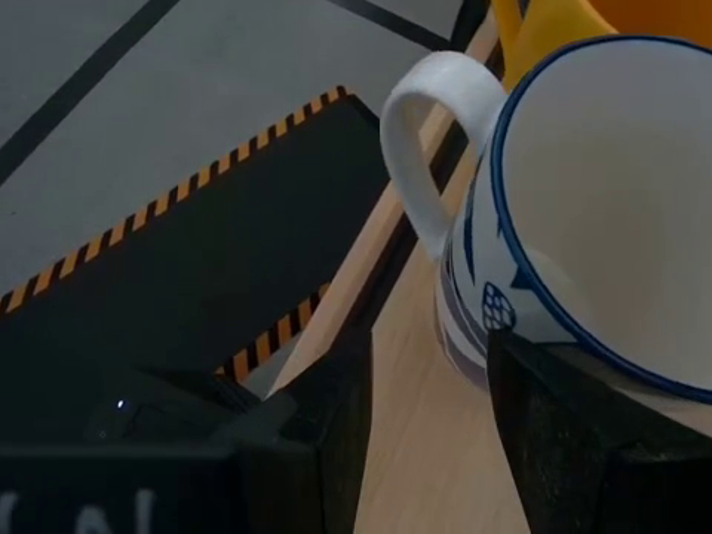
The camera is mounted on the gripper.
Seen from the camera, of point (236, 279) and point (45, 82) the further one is point (45, 82).
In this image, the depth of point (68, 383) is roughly 41.8 inches.
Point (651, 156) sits 4.5 inches from the camera.
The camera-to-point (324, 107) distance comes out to 52.4 inches.
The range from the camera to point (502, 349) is 3.7 inches.
